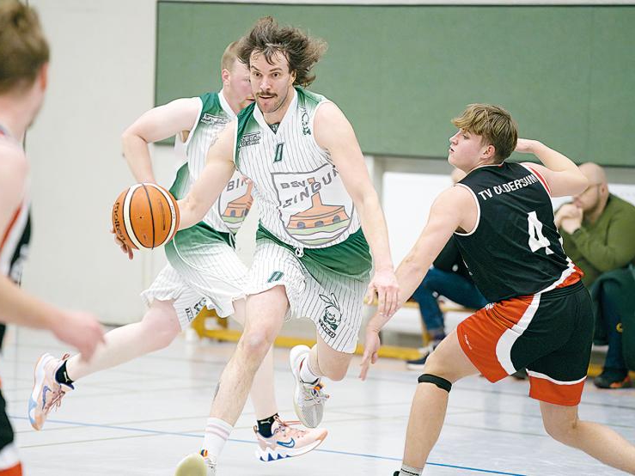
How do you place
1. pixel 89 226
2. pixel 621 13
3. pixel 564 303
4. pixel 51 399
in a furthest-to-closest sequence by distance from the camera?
pixel 89 226 → pixel 621 13 → pixel 51 399 → pixel 564 303

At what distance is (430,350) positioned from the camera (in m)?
17.4

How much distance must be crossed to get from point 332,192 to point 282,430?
125 centimetres

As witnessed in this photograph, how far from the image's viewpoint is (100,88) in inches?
855

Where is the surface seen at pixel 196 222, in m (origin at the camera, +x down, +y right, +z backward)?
(-0.07, -0.51, -9.19)

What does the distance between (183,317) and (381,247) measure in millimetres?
2538

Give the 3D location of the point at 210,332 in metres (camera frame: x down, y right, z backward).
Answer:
(0.86, -0.98, -19.95)

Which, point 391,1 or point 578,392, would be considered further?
point 391,1

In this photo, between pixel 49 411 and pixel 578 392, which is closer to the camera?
pixel 578 392

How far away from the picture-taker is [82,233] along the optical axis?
2217 centimetres

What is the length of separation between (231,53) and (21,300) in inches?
229

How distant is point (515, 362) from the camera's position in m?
8.35

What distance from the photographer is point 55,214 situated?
22339 mm

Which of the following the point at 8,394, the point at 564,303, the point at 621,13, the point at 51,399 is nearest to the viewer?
the point at 564,303

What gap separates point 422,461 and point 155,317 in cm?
226

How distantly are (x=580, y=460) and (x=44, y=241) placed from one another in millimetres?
12487

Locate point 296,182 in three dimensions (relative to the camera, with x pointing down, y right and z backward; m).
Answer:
(-0.23, -0.09, -9.10)

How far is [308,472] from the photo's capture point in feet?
32.1

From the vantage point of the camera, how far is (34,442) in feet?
34.7

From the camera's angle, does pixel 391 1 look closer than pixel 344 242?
No

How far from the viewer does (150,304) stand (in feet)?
34.3

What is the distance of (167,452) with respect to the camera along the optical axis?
10259mm

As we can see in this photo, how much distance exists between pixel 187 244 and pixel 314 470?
124 centimetres
